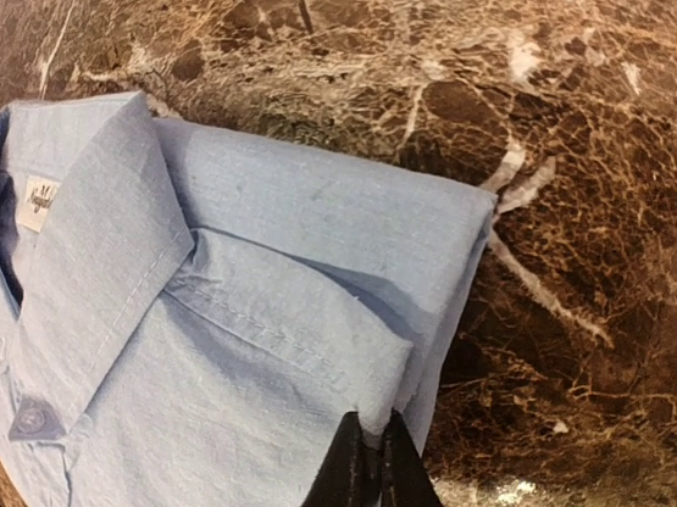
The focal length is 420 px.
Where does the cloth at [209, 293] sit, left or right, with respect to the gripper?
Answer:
The cloth at [209, 293]? left.
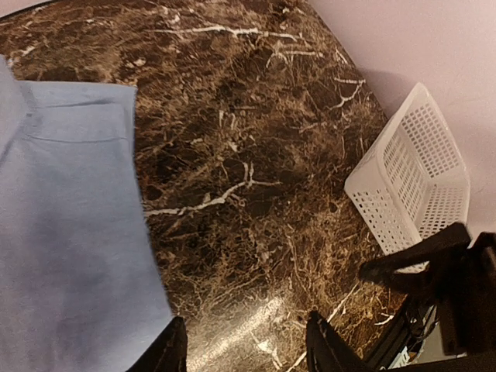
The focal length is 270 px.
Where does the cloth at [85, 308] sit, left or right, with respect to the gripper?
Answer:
The cloth at [85, 308]? left.
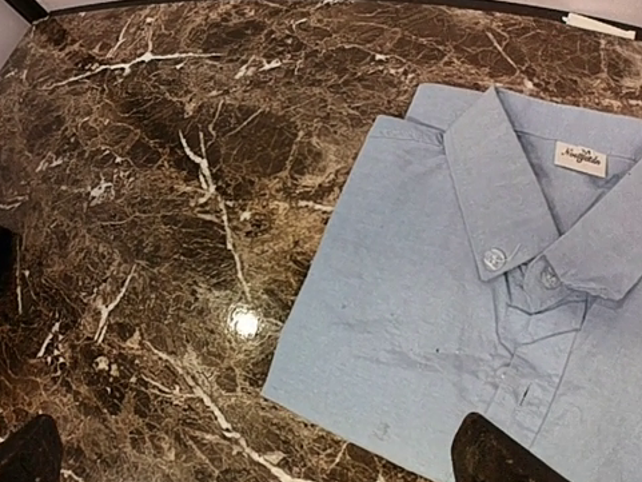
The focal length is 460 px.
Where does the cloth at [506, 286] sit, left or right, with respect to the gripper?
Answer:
The cloth at [506, 286]? right.
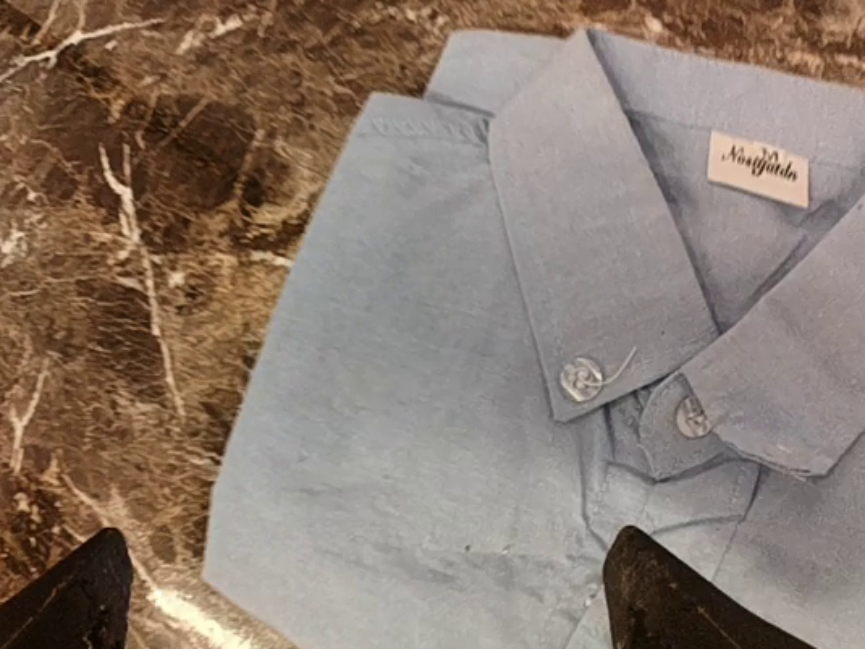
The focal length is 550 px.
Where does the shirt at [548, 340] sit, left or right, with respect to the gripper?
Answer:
The shirt at [548, 340]? right.
